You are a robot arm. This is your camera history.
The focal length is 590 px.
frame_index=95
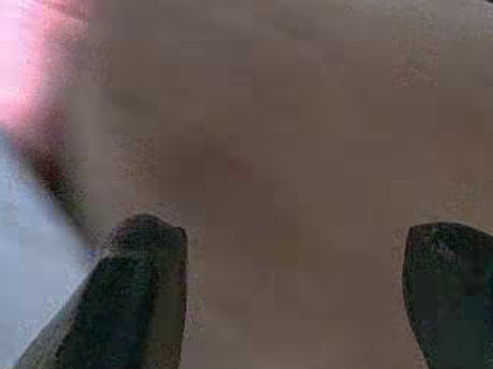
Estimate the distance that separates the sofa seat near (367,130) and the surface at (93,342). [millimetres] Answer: ~321mm
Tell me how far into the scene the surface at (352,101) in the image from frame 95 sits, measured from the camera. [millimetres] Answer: ~385mm
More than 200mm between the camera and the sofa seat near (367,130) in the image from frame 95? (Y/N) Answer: Y
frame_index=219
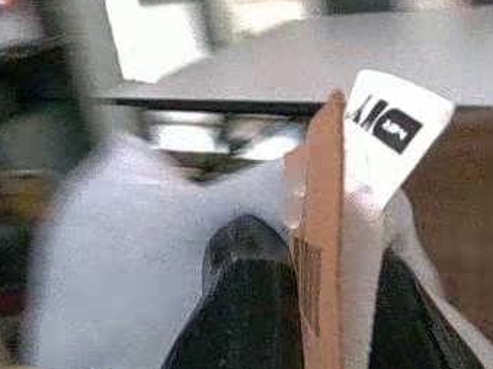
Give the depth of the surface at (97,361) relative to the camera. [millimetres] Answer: ~116mm
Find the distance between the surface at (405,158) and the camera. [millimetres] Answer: ~86mm
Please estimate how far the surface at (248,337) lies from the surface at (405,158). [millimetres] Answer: ~38mm
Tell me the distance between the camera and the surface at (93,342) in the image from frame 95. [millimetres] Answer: ~64mm
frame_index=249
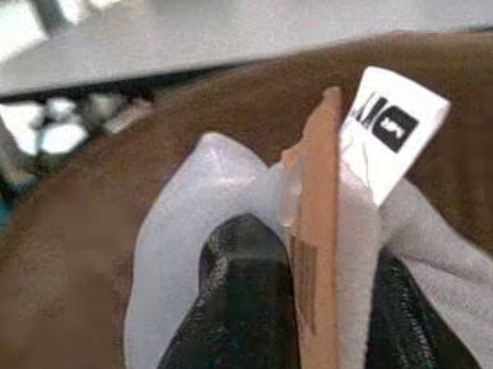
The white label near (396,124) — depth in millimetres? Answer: ~94mm
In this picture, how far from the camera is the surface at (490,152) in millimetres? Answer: ~506mm
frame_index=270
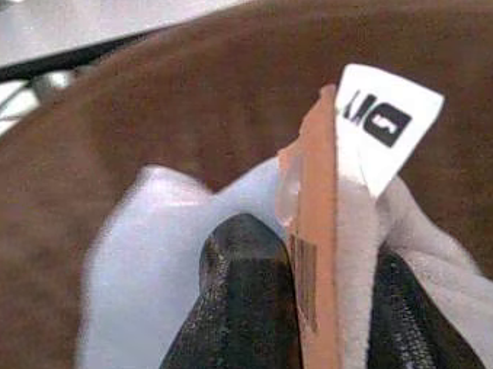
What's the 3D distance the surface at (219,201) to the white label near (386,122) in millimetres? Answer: ~35mm
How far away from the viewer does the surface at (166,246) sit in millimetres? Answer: ~120mm
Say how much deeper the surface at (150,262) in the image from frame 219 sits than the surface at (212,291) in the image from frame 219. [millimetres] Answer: ~47mm
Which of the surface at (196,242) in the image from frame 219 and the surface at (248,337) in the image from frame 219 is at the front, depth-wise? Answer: the surface at (248,337) in the image from frame 219
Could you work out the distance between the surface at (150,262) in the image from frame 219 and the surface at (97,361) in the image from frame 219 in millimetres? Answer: ~22mm
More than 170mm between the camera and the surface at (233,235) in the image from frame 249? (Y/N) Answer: N
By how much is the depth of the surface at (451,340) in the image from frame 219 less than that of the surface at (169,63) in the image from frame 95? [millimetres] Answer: 347mm
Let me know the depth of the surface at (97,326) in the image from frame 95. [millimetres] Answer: ~66mm
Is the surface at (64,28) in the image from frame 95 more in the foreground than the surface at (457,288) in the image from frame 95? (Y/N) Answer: N
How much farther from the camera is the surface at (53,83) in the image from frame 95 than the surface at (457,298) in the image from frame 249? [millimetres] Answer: 322mm
